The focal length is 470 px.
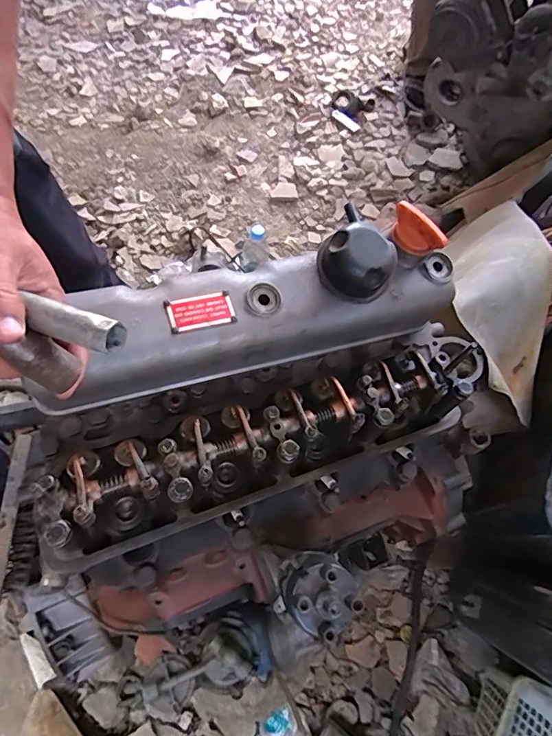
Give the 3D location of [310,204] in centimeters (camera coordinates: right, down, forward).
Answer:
(11.1, -52.2, 148.5)

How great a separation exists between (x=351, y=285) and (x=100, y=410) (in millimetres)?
299

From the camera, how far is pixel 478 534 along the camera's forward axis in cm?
99.5

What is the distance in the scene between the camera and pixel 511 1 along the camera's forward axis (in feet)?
3.44

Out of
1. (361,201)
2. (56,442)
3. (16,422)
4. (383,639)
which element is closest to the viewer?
(56,442)

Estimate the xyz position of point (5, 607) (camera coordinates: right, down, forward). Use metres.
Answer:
(-0.551, 0.489, 0.950)

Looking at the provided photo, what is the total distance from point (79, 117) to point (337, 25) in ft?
3.63

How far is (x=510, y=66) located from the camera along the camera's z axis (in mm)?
1098

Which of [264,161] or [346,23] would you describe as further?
[346,23]

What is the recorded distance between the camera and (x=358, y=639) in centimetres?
96.9

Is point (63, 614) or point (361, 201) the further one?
point (361, 201)

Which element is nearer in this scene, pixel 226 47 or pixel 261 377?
pixel 261 377

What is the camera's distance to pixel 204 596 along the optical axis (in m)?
0.58

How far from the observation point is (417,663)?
3.017ft

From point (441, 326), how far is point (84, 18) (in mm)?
2019

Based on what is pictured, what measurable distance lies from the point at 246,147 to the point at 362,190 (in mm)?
414

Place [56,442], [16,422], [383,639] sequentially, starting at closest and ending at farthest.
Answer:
1. [56,442]
2. [383,639]
3. [16,422]

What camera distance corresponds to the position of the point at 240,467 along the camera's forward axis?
518 millimetres

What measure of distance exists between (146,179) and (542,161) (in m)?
1.11

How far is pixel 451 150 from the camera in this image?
1588 mm

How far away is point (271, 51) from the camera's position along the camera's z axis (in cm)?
178.1

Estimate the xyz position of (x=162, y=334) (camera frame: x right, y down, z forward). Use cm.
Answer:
(-11.0, -3.2, 45.0)

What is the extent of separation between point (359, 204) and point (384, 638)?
3.943 feet
